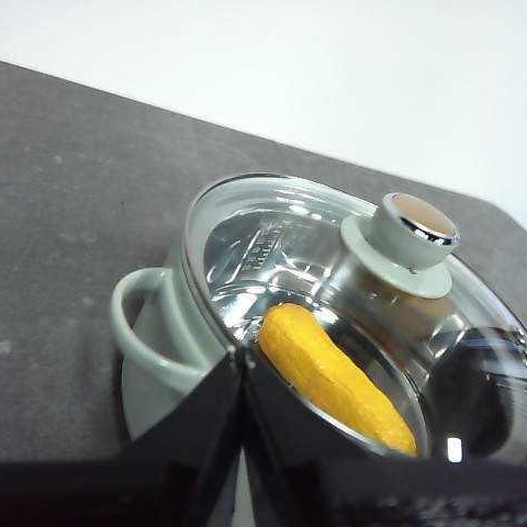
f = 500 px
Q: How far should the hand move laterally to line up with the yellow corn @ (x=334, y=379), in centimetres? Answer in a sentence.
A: The left/right gap between the gripper fingers and the yellow corn @ (x=334, y=379) measures 5.8 cm right.
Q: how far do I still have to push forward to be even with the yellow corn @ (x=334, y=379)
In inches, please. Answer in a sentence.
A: Ignoring sideways offset, the yellow corn @ (x=334, y=379) is ahead of the fingertips along the tool axis by 5.9 in.
